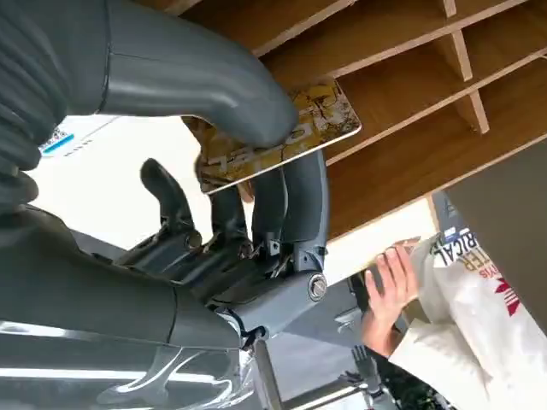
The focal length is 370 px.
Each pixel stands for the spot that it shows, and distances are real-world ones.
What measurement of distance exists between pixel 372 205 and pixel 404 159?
0.028 m

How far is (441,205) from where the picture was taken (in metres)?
0.449

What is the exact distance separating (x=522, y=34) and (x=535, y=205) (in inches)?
7.87

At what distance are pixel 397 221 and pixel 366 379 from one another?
157.6 centimetres

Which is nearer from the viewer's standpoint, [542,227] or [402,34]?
[402,34]

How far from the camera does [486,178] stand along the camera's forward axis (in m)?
0.330

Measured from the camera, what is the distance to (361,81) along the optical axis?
0.553 feet

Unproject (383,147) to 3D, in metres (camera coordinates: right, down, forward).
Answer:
(0.055, -0.029, 0.182)

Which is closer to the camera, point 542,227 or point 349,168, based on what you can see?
point 349,168

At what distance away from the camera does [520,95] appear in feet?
0.519

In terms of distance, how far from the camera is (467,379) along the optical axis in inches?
27.17

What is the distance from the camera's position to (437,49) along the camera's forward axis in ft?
0.507

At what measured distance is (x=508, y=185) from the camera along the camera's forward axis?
31.5 centimetres

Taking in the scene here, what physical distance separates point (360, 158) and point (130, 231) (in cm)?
24.7

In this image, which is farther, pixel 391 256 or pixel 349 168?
pixel 391 256

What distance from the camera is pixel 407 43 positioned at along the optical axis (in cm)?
13.1

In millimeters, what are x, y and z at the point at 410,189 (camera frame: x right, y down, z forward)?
(63, -7, 165)

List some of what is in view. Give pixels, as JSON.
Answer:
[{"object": "card", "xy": [325, 117]}]
